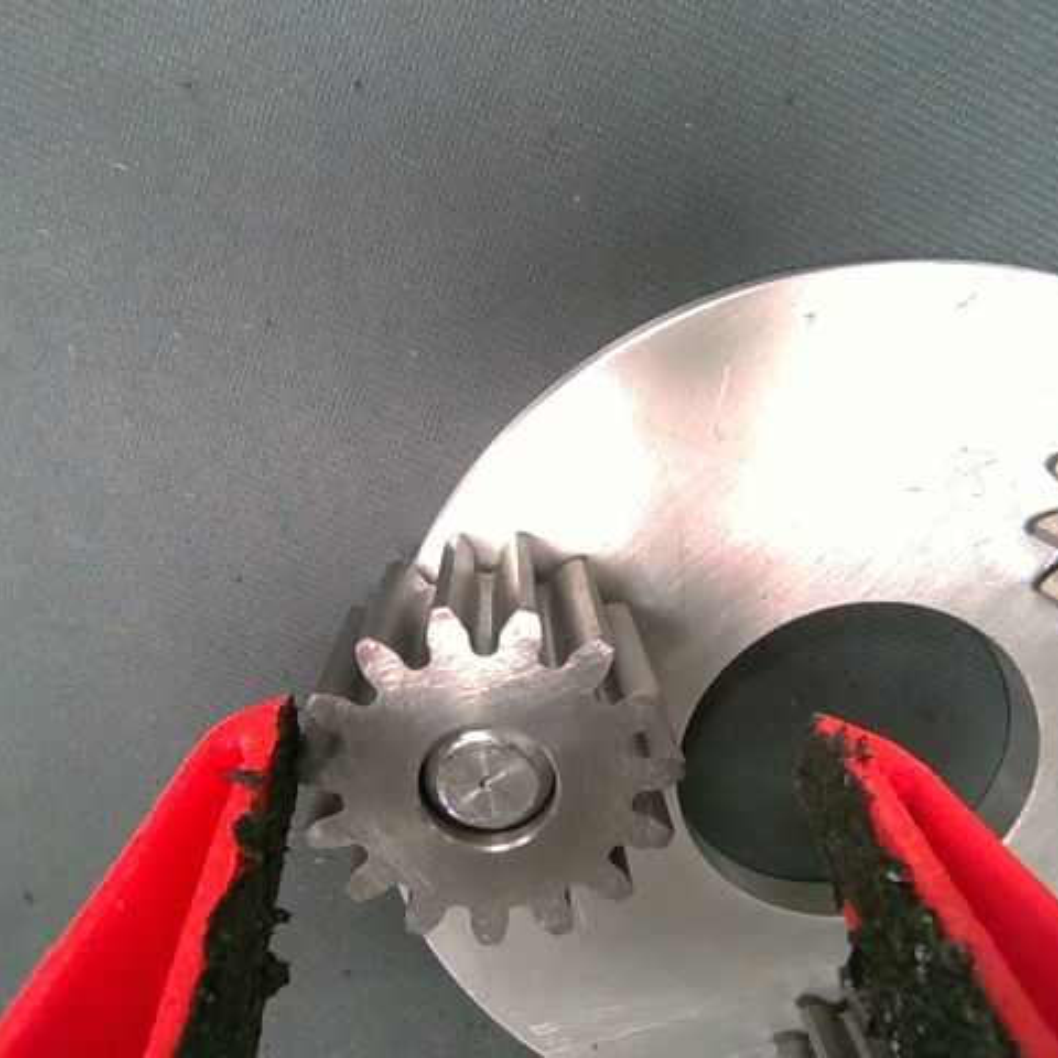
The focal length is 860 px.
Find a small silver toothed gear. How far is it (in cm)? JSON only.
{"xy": [492, 750], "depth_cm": 8.8}
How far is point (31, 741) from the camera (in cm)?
13.5
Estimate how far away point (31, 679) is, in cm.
13.2
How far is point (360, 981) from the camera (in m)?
0.149
